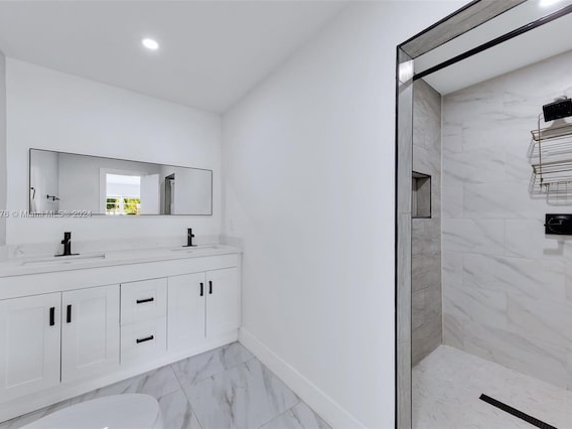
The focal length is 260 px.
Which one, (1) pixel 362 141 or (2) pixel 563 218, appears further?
(2) pixel 563 218

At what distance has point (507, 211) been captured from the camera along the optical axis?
223cm

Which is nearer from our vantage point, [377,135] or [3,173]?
[377,135]

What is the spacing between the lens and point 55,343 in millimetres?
1774

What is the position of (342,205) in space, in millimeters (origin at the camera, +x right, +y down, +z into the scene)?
(349, -52, 1583)

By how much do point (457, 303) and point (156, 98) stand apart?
144 inches

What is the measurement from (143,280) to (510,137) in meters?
3.34

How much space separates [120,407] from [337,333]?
1.17 metres

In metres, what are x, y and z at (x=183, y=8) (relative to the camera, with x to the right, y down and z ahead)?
(-0.62, -1.25, 1.56)

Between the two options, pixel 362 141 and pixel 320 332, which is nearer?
pixel 362 141

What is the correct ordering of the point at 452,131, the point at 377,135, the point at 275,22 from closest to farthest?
the point at 377,135, the point at 275,22, the point at 452,131

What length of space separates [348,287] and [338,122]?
1018 millimetres

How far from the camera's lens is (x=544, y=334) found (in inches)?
79.2

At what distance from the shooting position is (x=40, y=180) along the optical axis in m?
2.15

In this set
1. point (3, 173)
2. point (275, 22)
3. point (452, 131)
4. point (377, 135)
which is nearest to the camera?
point (377, 135)

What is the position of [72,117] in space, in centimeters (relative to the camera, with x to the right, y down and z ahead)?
(-190, -86, 227)

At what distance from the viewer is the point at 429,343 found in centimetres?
241

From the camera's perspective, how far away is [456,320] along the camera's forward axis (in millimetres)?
2489

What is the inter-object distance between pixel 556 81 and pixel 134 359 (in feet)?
13.0

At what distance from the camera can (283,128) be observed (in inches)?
81.9

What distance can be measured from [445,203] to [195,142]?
2748mm

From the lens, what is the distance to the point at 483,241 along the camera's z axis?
2346 millimetres

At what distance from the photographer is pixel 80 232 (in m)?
2.30
